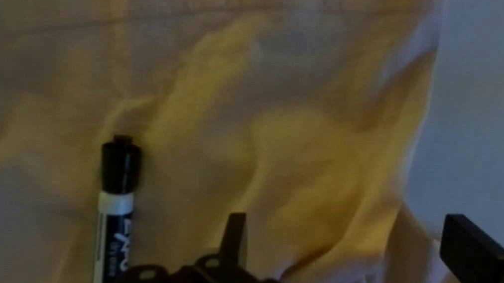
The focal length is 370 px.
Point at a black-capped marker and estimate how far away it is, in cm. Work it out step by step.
Position in the image: (114, 227)
Edges: (97, 231), (130, 233)
Span in pixels = √((130 − 97)² + (233 − 231)²) = 33 px
Physical span ≈ 1.7 cm
Depth = focal length × physical span ÷ span in pixels = 370 × 1.7 ÷ 33 = 19.1 cm
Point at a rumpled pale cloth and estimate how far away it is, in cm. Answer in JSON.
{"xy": [235, 138], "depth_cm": 18.3}
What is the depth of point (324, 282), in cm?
18.5
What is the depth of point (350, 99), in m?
0.173
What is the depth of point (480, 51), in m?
0.161
